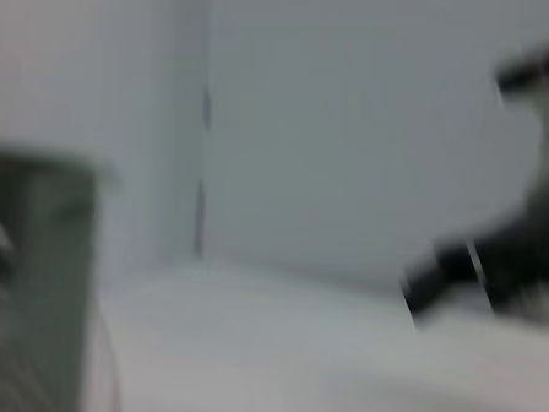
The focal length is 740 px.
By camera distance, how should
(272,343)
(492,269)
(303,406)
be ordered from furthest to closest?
1. (272,343)
2. (303,406)
3. (492,269)

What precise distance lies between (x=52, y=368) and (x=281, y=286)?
68.3 centimetres

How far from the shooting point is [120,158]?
75.9 cm

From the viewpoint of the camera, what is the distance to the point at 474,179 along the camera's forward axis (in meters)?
0.858

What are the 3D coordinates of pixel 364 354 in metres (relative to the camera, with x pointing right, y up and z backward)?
(0.086, -0.144, -0.733)

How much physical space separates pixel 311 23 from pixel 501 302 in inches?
20.38

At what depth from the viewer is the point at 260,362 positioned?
0.684 m

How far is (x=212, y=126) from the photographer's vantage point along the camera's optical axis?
0.941 m

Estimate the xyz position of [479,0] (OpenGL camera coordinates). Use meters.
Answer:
(0.225, 0.226, -0.833)

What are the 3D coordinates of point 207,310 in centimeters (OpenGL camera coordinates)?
(-7.3, -11.4, -81.1)

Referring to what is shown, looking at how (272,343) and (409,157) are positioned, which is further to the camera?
(409,157)

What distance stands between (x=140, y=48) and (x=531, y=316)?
1.728 feet

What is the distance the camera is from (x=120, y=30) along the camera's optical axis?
2.388ft

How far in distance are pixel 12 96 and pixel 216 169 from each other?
377mm

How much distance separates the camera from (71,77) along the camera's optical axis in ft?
2.192

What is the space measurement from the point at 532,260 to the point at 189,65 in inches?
20.30

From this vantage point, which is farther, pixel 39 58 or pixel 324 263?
pixel 324 263

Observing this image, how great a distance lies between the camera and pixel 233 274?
0.956 metres

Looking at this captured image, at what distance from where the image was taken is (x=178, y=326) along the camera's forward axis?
752 mm

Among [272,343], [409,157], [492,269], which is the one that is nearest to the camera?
[492,269]

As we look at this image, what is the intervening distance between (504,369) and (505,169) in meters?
0.227

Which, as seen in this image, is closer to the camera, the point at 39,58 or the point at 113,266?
the point at 39,58

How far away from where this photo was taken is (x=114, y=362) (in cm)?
64.1
